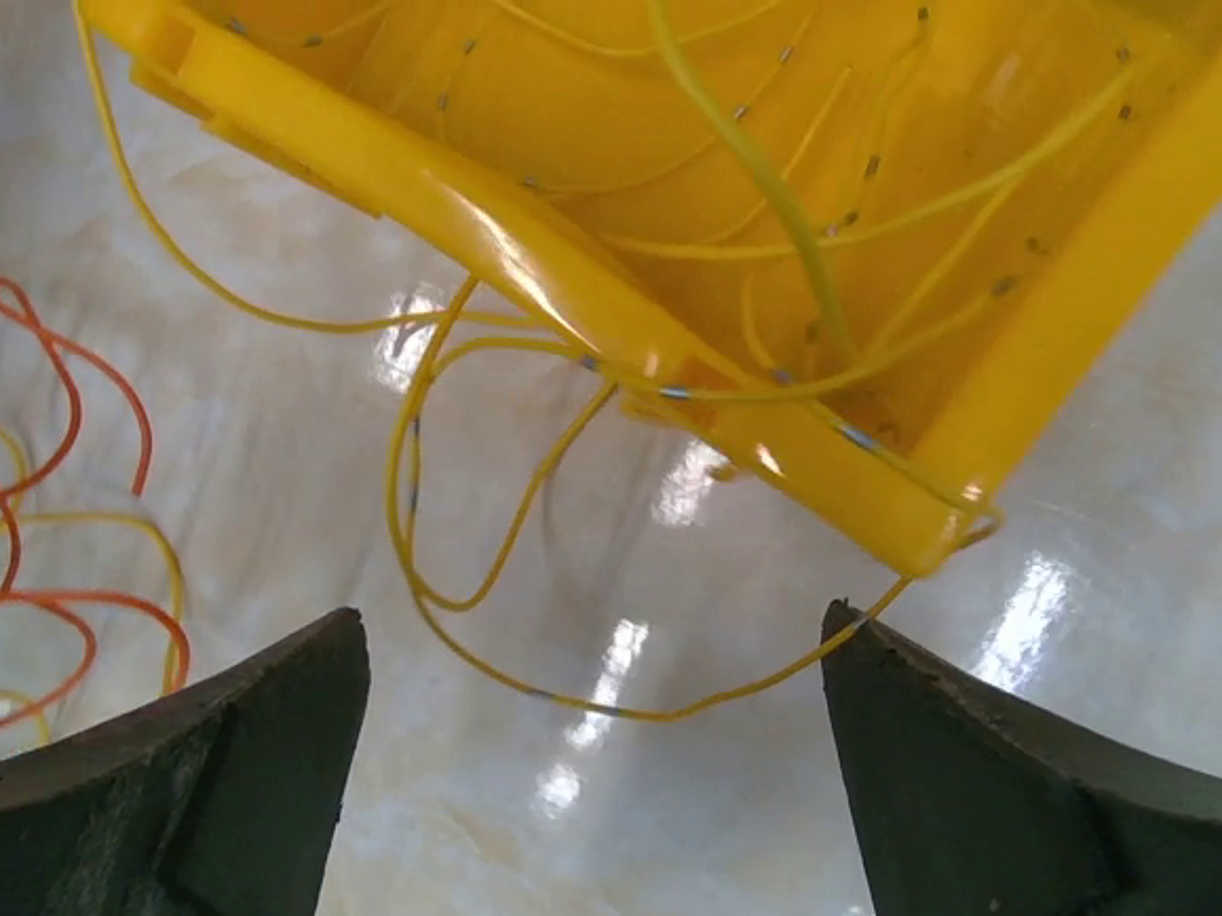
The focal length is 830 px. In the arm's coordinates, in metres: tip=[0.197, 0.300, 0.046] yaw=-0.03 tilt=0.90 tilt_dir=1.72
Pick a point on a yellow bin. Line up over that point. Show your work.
Yellow bin: at (995, 167)
Spot straight below the gripper: (632, 606)
Offset right in the picture ~ 0.073 m
Offset up in the picture ~ 0.089 m
Picture right, in the arm's axes = (cos(yaw), sin(yaw)) = (cos(-0.03), sin(-0.03)) = (1.000, -0.030)
Picture up, in the arm's axes = (-sin(yaw), cos(yaw)) = (0.030, 1.000)
Move = offset right * picture right + offset up * picture up = 0.073 * (1.000, -0.030) + 0.089 * (0.030, 1.000) = (0.076, 0.087) m
New position = tip + move = (0.197, 0.300) + (0.076, 0.087) = (0.273, 0.387) m
Length of the move = sqrt(0.076**2 + 0.087**2) = 0.116 m
Lined up already (within 0.02 m)? 0.116 >= 0.02, so no
